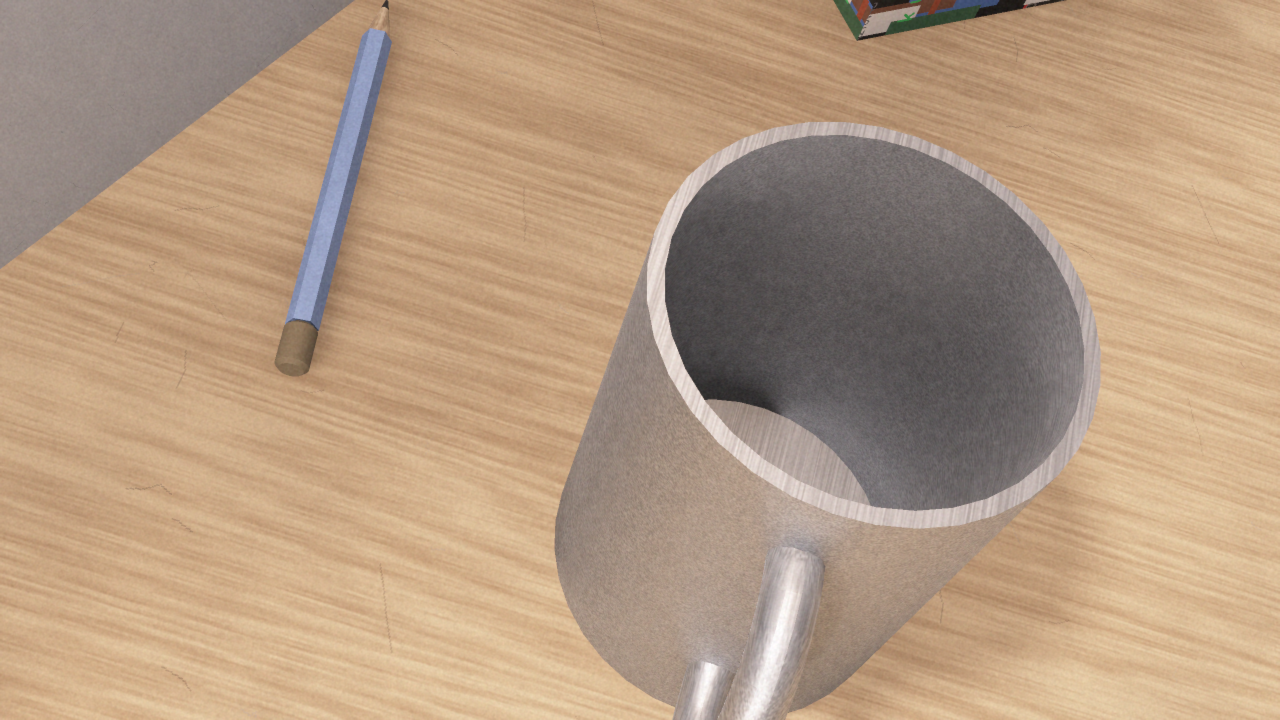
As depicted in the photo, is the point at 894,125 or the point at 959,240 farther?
the point at 894,125

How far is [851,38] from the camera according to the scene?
423 mm

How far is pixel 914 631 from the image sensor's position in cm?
33.3

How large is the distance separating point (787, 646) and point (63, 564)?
6.40 inches

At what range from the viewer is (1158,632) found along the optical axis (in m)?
0.346

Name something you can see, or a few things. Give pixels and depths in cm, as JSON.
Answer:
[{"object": "pencil", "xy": [334, 200], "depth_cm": 35.2}]

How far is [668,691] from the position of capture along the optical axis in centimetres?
30.7

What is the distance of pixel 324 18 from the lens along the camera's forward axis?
1.268ft

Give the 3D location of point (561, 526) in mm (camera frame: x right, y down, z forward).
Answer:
(-17, 36, 318)

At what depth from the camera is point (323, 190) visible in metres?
0.355

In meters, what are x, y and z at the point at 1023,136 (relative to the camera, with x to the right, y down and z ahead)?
(0.110, -0.064, 0.417)

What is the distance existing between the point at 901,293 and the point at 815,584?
84 millimetres

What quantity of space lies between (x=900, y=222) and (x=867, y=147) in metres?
0.022

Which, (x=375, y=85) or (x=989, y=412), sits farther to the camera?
(x=375, y=85)

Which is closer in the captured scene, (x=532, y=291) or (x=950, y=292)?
(x=950, y=292)

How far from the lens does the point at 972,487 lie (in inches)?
11.35

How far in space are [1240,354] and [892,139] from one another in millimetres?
178

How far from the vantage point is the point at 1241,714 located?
0.339 meters
